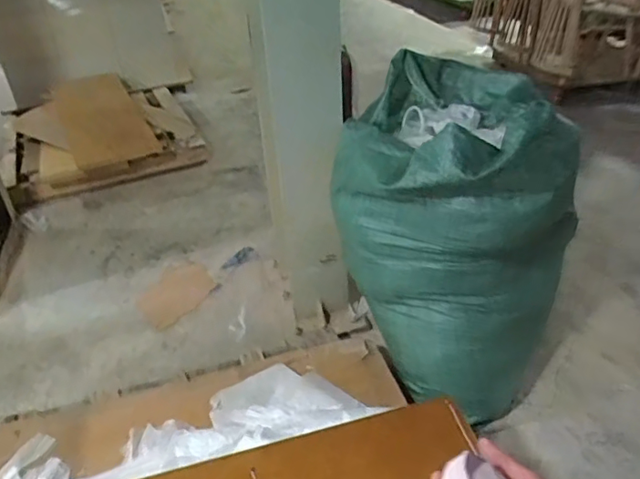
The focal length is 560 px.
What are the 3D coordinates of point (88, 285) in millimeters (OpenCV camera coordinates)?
(-915, 182, 2219)

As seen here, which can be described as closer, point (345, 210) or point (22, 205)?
point (345, 210)

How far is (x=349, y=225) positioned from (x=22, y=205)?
6.213 ft

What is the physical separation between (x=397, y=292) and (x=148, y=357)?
88.2 cm

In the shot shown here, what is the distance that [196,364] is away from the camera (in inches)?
69.80

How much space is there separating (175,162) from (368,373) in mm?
1712

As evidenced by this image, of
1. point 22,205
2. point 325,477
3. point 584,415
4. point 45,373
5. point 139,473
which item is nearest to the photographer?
point 325,477

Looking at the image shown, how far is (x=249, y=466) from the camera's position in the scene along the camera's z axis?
1.086m

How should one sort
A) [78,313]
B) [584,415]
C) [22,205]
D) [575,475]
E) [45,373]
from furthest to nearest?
[22,205] > [78,313] > [45,373] > [584,415] > [575,475]

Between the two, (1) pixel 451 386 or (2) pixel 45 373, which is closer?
(1) pixel 451 386

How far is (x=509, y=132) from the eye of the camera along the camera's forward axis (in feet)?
3.828

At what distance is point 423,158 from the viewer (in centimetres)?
116.6

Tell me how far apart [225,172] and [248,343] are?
1191 mm

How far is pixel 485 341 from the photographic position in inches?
60.78

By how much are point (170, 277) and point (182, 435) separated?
93.7cm

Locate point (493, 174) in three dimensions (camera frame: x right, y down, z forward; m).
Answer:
(0.355, -0.133, 1.144)

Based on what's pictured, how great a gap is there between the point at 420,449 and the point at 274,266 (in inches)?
47.47

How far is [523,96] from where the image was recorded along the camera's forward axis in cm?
151.6

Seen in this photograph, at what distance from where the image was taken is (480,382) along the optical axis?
1.583m

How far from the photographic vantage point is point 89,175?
272.8cm

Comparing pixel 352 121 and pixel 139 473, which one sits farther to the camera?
pixel 352 121

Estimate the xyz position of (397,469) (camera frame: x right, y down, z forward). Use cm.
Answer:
(13.8, 41.3, 100.6)

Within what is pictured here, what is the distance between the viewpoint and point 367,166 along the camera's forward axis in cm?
128.1
